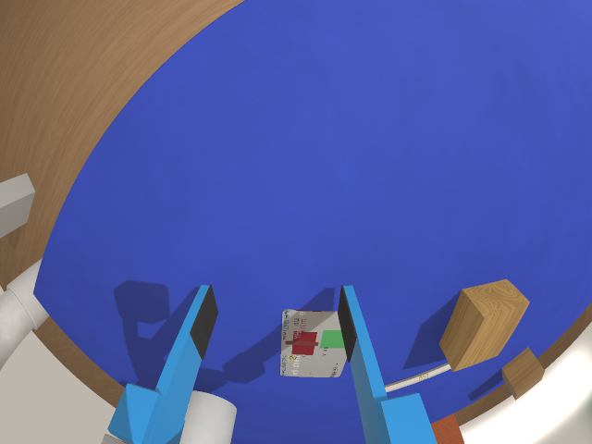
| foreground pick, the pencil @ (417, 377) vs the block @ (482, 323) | block |
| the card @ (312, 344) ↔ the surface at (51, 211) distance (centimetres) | 171.4 |
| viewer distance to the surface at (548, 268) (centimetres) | 13.9 |
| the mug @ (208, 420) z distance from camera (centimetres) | 17.8 |
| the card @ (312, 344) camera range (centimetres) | 16.3 |
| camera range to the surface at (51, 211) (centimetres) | 91.6 |
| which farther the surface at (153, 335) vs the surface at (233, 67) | surface at (153, 335) |
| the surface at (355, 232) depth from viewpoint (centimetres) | 12.9 |
